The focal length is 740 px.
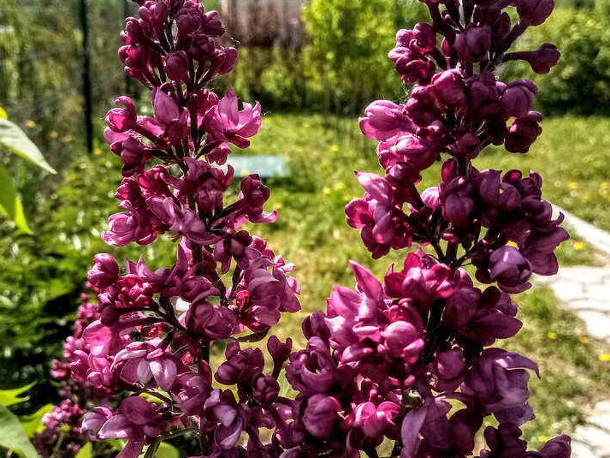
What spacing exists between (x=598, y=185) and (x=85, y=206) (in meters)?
6.24

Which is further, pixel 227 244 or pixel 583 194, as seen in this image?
pixel 583 194

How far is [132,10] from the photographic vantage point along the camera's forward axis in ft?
47.7

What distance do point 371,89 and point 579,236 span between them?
6.22 metres

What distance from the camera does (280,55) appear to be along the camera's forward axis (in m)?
18.3

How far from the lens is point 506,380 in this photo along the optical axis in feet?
1.89

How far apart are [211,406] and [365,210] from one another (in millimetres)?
221

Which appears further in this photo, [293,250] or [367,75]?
[367,75]

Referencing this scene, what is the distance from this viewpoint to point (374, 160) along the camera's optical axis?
8931 mm

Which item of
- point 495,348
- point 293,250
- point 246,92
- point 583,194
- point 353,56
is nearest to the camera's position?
point 495,348

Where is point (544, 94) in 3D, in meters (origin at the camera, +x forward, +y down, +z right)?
(15.66, -2.73, 4.85)

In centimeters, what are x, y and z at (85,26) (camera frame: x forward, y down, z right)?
(841, -233, -253)

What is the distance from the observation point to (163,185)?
0.74 meters

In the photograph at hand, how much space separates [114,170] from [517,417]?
617 cm

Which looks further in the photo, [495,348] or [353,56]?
[353,56]

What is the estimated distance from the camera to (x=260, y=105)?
2.41 feet

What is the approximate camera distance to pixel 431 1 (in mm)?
653

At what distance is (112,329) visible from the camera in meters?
0.72

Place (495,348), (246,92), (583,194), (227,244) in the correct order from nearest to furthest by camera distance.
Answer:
(495,348) → (227,244) → (583,194) → (246,92)

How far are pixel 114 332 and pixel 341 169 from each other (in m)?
8.37

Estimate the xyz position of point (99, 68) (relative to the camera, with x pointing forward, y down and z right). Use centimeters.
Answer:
(1032, -228, -290)

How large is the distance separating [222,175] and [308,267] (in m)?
4.94

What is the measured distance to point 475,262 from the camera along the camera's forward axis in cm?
62
